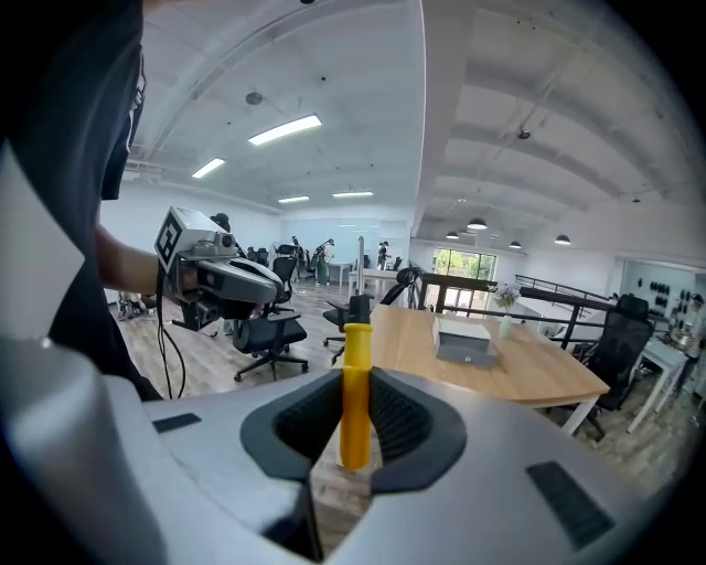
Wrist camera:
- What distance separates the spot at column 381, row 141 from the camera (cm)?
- 311.9 centimeters or so.
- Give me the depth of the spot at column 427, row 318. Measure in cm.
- Roughly 101.8 centimeters.
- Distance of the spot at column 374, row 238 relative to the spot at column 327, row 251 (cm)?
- Close to 165.3 centimeters.
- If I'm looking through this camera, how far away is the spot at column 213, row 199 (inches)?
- Somewhere near 147.2 inches.
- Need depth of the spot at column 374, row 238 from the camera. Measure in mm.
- 5509 millimeters, roughly.
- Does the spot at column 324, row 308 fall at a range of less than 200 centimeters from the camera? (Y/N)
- N
